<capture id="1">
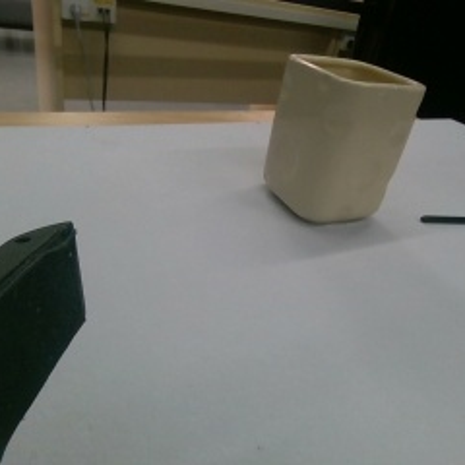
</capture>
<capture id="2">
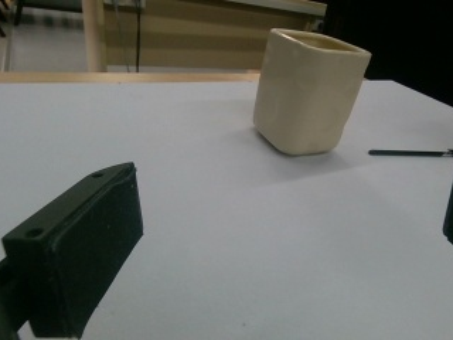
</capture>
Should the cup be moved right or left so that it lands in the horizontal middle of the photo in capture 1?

Left.

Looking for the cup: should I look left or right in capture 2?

Right.

